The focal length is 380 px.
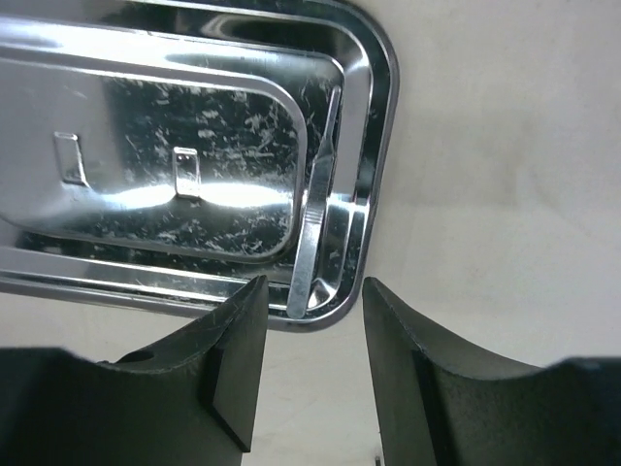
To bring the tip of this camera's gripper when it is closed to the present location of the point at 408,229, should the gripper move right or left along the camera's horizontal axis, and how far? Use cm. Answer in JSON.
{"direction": "right", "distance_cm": 4.7}

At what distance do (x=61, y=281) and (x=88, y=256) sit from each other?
0.088 ft

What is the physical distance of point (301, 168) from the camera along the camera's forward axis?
0.181 m

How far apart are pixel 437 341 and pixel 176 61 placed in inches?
6.10

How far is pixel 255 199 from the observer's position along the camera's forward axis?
0.191m

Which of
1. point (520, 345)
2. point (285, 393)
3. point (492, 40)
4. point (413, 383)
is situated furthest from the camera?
point (285, 393)

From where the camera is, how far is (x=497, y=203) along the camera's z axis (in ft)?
0.607

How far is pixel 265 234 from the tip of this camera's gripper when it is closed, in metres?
0.060

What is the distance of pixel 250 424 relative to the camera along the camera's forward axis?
112 mm

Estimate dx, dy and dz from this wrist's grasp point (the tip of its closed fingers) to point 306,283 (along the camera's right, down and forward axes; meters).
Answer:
(-0.005, 0.007, 0.061)

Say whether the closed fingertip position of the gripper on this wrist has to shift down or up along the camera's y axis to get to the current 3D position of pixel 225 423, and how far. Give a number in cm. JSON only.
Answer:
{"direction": "down", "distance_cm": 2.2}

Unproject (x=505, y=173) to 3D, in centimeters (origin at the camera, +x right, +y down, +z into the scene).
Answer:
(8.8, -3.1, 17.8)

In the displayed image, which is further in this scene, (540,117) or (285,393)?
(285,393)

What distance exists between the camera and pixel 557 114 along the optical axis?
165 millimetres

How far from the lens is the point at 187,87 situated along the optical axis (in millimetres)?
168

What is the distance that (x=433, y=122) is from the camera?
0.170m

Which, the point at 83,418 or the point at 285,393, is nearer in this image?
the point at 83,418

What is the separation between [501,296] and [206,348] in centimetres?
18.0

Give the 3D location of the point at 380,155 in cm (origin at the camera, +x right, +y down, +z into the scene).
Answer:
(2.8, -3.8, 17.4)

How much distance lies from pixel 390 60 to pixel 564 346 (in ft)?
0.626

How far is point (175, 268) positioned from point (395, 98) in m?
0.145

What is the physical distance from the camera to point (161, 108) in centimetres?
17.3

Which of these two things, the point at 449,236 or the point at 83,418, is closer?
the point at 83,418

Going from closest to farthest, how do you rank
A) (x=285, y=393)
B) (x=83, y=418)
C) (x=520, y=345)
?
1. (x=83, y=418)
2. (x=520, y=345)
3. (x=285, y=393)

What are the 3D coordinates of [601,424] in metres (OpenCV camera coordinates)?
(0.023, 0.015, 0.030)

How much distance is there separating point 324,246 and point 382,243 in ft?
0.099

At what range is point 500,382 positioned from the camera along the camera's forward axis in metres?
0.044
